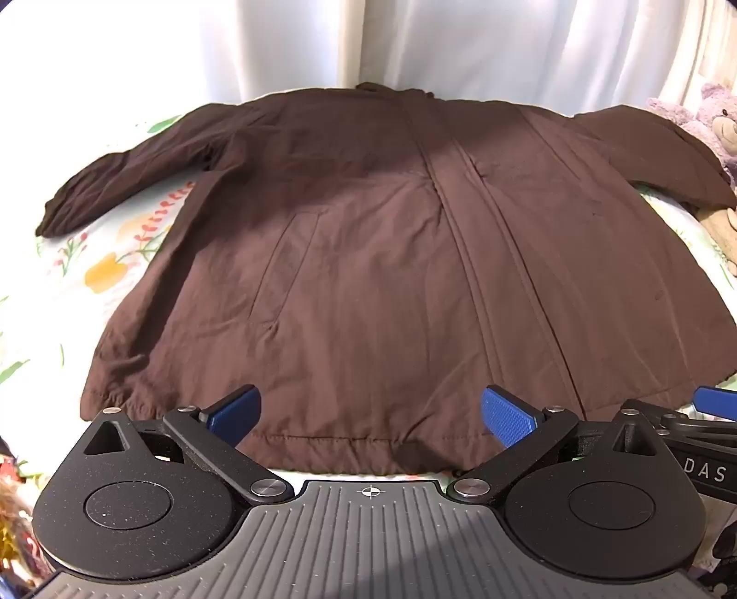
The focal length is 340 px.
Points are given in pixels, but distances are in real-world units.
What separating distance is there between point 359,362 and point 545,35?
2.413 feet

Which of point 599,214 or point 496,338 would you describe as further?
point 599,214

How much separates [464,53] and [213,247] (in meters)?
0.626

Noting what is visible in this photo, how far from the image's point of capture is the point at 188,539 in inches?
1.60

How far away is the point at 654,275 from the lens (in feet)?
0.972

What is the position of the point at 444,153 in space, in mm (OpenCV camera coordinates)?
(92, -191, 407)

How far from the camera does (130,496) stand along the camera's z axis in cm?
4.6

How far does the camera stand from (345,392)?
224 millimetres

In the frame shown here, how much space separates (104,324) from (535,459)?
0.361 m

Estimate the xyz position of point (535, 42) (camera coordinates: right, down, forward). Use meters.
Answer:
(0.338, -0.537, 0.495)

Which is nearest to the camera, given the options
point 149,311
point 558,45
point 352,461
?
point 352,461

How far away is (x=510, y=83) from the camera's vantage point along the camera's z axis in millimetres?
588

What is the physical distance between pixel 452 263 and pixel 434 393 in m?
0.121

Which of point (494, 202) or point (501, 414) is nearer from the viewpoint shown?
point (501, 414)

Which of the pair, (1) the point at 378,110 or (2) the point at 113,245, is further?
(1) the point at 378,110

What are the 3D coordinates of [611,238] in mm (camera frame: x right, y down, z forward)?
(280, -72, 325)

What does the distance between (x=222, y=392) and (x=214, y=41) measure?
27.45 inches

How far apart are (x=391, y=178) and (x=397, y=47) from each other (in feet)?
1.361

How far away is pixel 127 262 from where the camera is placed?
309 millimetres

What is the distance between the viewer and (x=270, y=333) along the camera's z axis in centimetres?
24.7

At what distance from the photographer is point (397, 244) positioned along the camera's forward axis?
306 mm

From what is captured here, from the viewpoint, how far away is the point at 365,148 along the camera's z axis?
0.410 meters

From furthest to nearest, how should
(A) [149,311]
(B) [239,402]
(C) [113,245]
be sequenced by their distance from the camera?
(C) [113,245], (A) [149,311], (B) [239,402]
